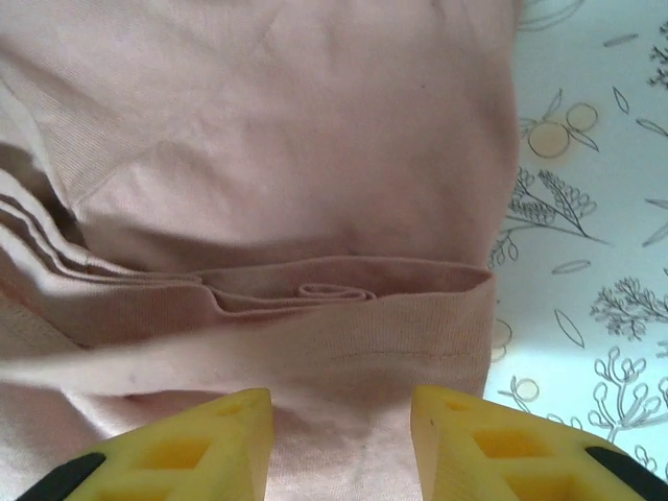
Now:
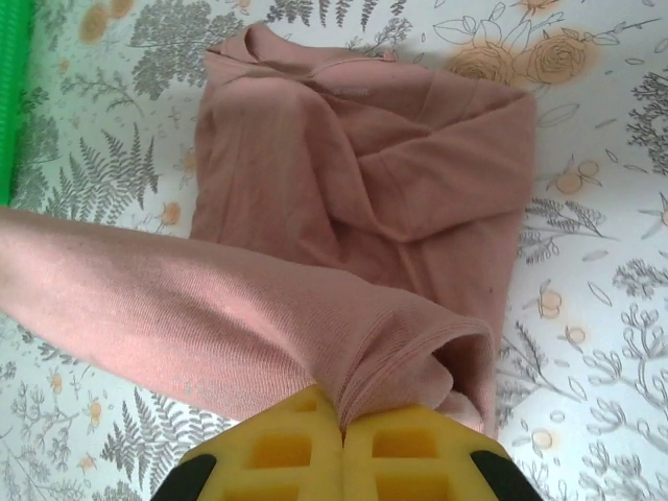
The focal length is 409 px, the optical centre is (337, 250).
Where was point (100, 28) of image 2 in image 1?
out of view
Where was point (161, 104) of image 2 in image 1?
out of view
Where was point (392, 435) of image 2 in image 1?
on the gripper
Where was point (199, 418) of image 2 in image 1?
out of view
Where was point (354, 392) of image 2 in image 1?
moved
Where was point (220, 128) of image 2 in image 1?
out of view
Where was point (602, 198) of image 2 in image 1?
[596, 173]
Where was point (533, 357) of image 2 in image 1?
hidden
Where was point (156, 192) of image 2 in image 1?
out of view
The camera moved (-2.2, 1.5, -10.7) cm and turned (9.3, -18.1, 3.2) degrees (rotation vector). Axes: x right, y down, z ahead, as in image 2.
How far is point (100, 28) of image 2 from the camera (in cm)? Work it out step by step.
Same point in image 1: out of view, so can't triangulate
Depth by eye ≈ 37.8 cm
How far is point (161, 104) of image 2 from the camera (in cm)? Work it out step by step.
Same point in image 1: out of view, so can't triangulate
Depth by eye ≈ 33.5 cm
